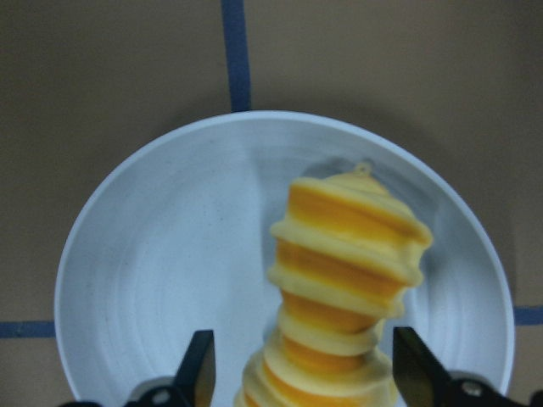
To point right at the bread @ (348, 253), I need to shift 1.5 cm to the right and 4.2 cm up.
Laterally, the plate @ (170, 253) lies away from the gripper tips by 6.3 cm to the left.
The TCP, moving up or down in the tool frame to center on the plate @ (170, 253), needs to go 2.8 cm up.
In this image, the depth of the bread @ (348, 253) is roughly 14.1 cm.
